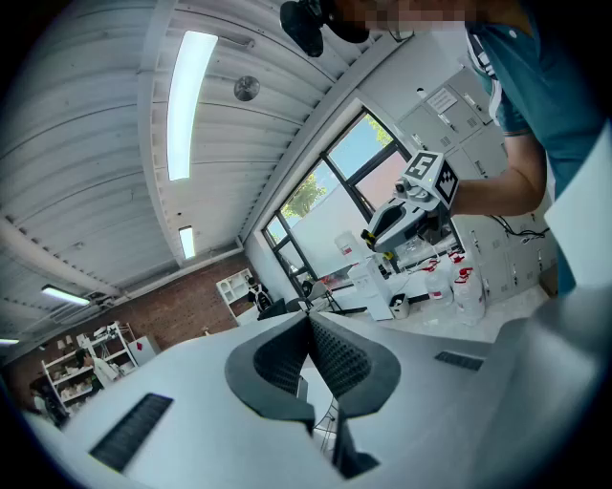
* **the spot at <189, 234> camera depth:** 263 centimeters
* **viewer distance to the spot at <282, 241>:** 491 centimeters
* **line length the spot at <189, 234> to the spot at <292, 308>:** 326 centimeters
* **the spot at <292, 308> distance from lens:** 395 centimeters
* **camera range to the spot at <416, 245>:** 241 centimeters
